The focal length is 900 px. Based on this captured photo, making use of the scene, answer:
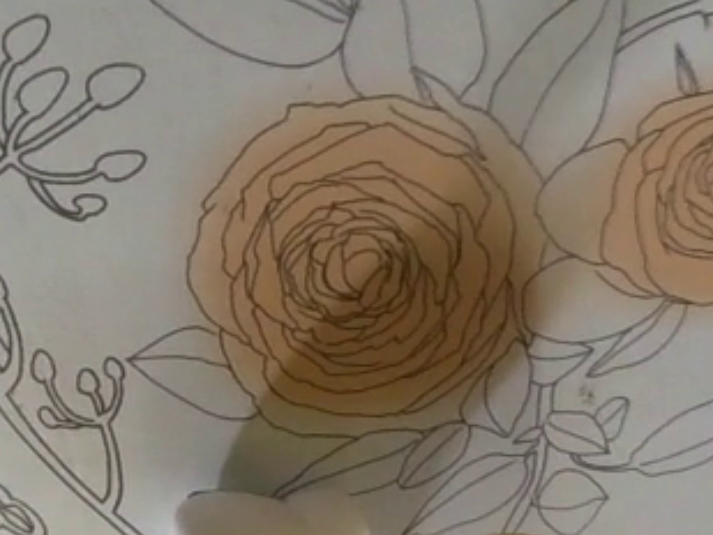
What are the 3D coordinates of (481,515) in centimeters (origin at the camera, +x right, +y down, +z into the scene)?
(1.5, 3.1, 11.4)

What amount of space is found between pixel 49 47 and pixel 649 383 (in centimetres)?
7.9

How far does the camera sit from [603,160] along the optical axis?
0.332 feet

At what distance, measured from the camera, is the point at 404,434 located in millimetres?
109

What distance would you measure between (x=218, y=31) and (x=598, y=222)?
0.047 metres

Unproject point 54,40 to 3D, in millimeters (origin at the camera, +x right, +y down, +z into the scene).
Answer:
(-30, -23, 88)

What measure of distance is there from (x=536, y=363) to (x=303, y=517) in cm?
3.3

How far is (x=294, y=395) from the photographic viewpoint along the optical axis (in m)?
0.105

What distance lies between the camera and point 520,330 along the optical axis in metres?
0.107

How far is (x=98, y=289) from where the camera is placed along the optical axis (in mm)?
97

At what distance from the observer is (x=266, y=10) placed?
90mm

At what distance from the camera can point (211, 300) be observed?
100 mm

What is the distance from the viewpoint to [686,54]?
99 millimetres

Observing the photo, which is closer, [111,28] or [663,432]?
[111,28]

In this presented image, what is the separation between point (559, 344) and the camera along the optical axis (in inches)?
4.26

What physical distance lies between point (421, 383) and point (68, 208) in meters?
0.045

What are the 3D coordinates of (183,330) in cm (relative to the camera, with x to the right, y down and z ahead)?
(-2.0, 0.7, 10.1)

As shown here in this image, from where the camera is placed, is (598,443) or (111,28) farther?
(598,443)

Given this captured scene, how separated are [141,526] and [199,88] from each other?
5.3 centimetres

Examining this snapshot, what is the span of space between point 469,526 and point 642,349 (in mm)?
31

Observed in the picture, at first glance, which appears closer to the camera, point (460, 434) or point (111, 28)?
point (111, 28)
